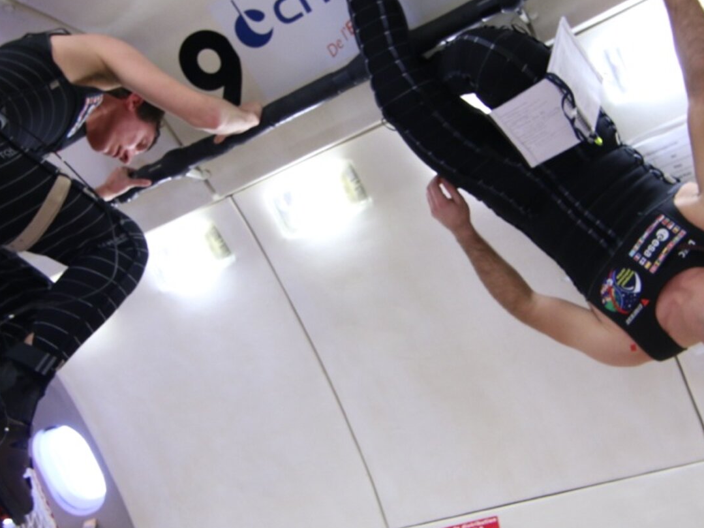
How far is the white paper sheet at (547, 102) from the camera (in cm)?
216.0
